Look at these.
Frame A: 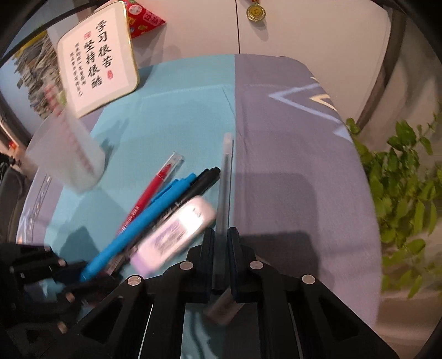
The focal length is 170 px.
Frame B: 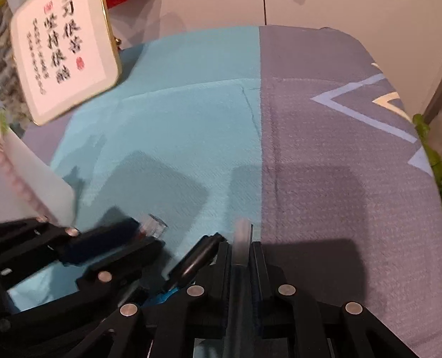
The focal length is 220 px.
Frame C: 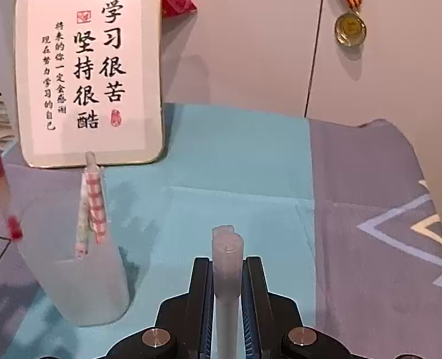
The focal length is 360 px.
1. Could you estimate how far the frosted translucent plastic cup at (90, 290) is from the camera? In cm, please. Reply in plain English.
Close to 24.0 centimetres.
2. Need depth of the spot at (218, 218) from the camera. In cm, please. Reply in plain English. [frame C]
Roughly 37.2 centimetres from the viewpoint.
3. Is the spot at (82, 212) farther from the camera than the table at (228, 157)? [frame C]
No
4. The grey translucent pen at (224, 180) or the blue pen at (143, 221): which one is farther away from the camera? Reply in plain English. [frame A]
The grey translucent pen is farther.
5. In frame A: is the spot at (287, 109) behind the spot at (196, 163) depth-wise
Yes
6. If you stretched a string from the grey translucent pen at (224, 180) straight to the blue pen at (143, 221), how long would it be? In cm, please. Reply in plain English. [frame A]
That's roughly 7.6 centimetres.
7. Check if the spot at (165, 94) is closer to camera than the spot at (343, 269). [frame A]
No
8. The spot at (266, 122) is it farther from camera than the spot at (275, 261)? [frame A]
Yes
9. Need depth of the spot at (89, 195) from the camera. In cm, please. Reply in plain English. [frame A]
Approximately 16.4 centimetres.
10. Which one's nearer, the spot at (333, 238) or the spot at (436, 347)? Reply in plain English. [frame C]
the spot at (436, 347)
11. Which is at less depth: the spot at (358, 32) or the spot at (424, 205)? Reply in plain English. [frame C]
That would be the spot at (424, 205).
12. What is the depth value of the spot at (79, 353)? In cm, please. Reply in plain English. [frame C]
It's 25.2 centimetres away.
